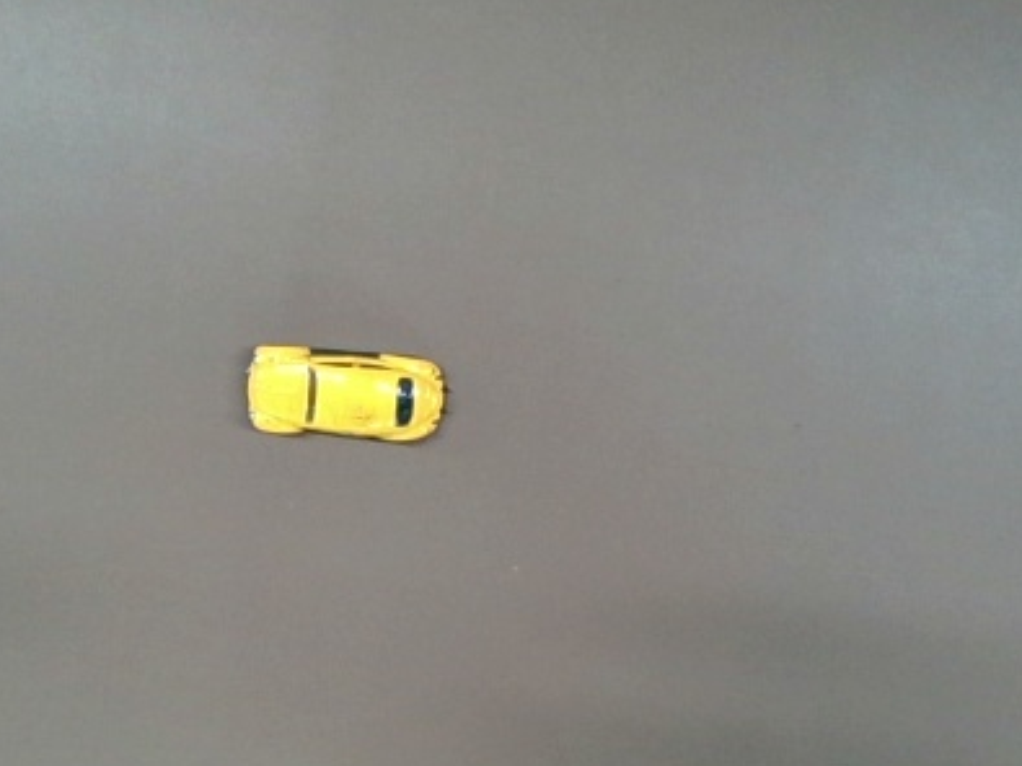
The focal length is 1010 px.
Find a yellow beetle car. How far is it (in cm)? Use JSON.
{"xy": [304, 386], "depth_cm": 53.7}
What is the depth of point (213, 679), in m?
0.598
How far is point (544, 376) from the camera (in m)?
0.556
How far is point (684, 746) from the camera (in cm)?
59.4
